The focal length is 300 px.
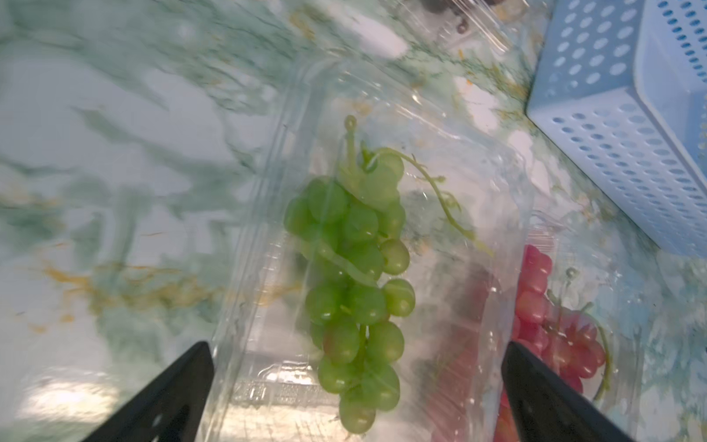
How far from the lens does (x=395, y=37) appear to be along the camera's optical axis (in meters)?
0.20

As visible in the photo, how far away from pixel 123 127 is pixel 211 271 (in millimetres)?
76

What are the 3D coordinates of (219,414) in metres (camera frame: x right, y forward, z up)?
(-0.068, 0.159, -0.090)

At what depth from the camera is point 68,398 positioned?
13.3cm

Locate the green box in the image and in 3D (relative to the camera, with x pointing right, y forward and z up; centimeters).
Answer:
[263,263], at (-4.9, 16.5, -2.1)

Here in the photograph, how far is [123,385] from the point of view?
0.463 feet

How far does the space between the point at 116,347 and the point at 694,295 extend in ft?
2.20

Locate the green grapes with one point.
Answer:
[349, 271]

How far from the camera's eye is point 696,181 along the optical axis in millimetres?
231

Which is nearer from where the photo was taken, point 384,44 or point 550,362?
point 384,44

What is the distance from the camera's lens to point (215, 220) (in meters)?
0.15

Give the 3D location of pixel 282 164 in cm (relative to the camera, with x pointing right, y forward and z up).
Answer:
(-4.0, 16.6, 3.1)

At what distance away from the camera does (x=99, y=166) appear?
13.1 centimetres

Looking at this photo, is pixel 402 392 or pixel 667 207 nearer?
pixel 402 392

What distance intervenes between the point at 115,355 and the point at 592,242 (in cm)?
39.8

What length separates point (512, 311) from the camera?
22.3cm

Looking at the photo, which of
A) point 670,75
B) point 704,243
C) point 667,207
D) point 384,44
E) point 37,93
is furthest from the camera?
point 670,75

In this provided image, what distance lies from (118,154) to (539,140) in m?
0.32

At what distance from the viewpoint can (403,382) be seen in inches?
8.30
